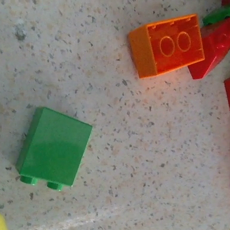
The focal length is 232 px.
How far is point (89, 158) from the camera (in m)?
0.156
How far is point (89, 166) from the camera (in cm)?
15.7
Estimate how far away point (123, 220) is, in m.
0.176
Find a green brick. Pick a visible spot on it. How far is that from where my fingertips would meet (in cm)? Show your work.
Where the fingertips would meet: at (117, 226), depth: about 9.3 cm
Green brick: at (54, 147), depth: about 12.8 cm
Ahead = object depth - fingertip depth = 12.8 - 9.3 = 3.5 cm
Right of the fingertips: about -3.5 cm
Down from the fingertips: about -3.1 cm
Distance = sqrt(ahead^2 + right^2 + down^2) = sqrt(3.5^2 + (-3.5)^2 + (-3.1)^2) = 5.8 cm
